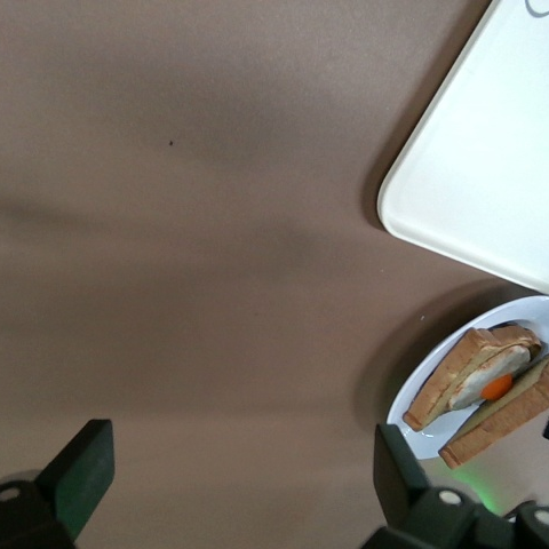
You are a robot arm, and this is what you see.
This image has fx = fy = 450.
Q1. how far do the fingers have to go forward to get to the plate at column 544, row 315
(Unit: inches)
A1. 9.9 inches.

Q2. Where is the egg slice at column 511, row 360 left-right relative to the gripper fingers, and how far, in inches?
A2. Right: 9.0 inches.

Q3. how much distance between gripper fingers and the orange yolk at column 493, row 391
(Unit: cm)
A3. 33.6 centimeters.

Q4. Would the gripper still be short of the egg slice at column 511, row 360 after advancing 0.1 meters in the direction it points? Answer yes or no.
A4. Yes.

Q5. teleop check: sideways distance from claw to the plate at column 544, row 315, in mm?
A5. Right: 267 millimeters.

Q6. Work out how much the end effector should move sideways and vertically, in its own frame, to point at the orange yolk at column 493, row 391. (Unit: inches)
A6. Right: 8.6 inches; down: 2.6 inches.

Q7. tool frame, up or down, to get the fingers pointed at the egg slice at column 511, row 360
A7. Down.

